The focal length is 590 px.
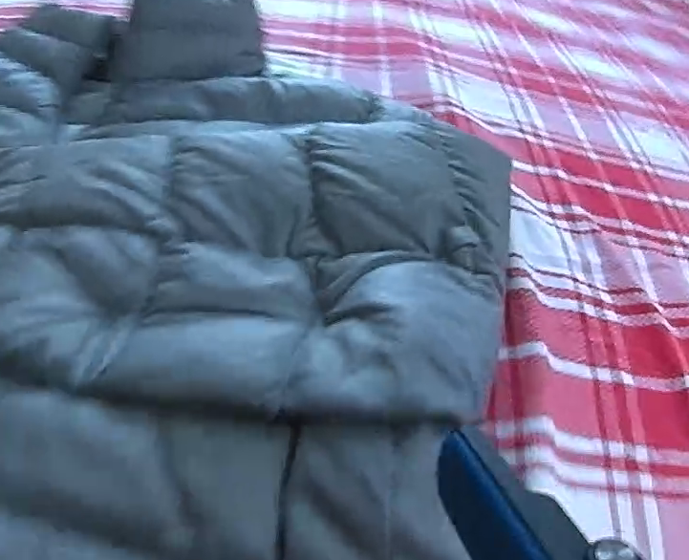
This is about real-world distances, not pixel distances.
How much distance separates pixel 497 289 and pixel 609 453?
8.2 cm

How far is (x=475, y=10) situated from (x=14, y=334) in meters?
0.606

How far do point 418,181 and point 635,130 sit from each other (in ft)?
0.947

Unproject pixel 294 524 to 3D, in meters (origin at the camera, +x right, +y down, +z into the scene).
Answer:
(-0.012, 0.071, 0.161)

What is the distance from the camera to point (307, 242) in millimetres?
248

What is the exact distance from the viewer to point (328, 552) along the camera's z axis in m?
0.155

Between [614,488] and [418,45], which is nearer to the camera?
[614,488]

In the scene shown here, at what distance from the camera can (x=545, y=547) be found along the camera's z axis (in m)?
0.079

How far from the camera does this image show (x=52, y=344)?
180mm

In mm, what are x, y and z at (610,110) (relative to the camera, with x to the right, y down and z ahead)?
(237, -141, 460)

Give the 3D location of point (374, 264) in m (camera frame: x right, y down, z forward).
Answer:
(0.012, -0.006, 0.231)

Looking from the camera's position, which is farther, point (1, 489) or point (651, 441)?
point (651, 441)

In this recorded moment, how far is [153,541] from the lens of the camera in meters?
0.150

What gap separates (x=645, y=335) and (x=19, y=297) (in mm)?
279

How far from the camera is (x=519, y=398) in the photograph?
0.225m

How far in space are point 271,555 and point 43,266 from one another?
134 millimetres

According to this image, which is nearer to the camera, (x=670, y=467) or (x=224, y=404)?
(x=224, y=404)

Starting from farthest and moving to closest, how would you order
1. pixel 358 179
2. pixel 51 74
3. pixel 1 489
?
pixel 51 74 → pixel 358 179 → pixel 1 489

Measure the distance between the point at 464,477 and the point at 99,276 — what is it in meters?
0.160

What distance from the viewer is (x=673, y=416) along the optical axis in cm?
23.0

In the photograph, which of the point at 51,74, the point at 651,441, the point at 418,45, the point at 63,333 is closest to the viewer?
the point at 63,333

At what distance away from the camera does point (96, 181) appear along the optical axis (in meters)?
0.240

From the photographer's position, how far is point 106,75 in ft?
1.161
